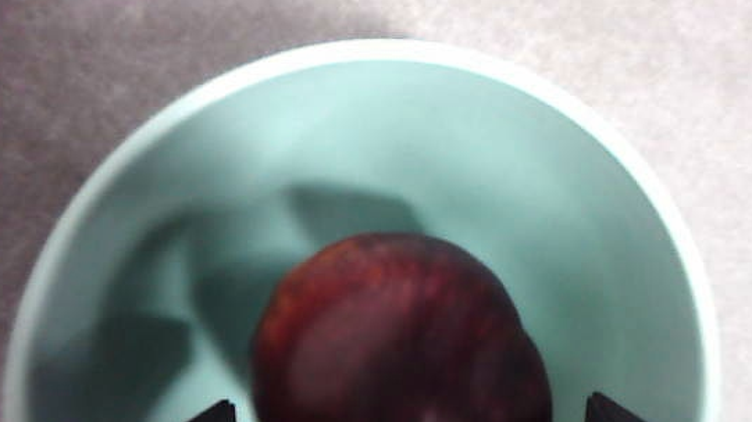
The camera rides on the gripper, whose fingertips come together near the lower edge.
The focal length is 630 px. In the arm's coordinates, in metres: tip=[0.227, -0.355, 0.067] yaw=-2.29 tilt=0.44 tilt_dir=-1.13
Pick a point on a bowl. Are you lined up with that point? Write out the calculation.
Bowl: at (377, 54)
Where the gripper would land: (418, 414)
Gap right in the picture ≈ -0.009 m
Gap up in the picture ≈ 0.064 m
Picture right, in the arm's axes = (cos(yaw), sin(yaw)) = (cos(-2.29), sin(-2.29)) = (-0.659, -0.752)
Picture up, in the arm's axes = (-sin(yaw), cos(yaw)) = (0.752, -0.659)
Move = gap right × picture right + gap up × picture up = -0.009 × (-0.659, -0.752) + 0.064 × (0.752, -0.659) = (0.054, -0.035) m
Goal = tip + move = (0.227, -0.355) + (0.054, -0.035) = (0.281, -0.390) m
Distance to move = √(0.054² + (-0.035)²) = 0.064 m
Lined up (within 0.02 m)? 0.064 ≥ 0.02, so no
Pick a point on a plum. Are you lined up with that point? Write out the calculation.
Plum: at (399, 401)
Where the gripper would land: (418, 414)
Gap right in the picture ≈ -0.007 m
Gap up in the picture ≈ 0.006 m
Picture right, in the arm's axes = (cos(yaw), sin(yaw)) = (cos(-2.29), sin(-2.29)) = (-0.659, -0.752)
Picture up, in the arm's axes = (-sin(yaw), cos(yaw)) = (0.752, -0.659)
Move = gap right × picture right + gap up × picture up = -0.007 × (-0.659, -0.752) + 0.006 × (0.752, -0.659) = (0.009, 0.001) m
Goal = tip + move = (0.227, -0.355) + (0.009, 0.001) = (0.236, -0.354) m
Distance to move = √(0.009² + 0.001²) = 0.009 m
Lined up (within 0.02 m)? 0.009 < 0.02, so yes
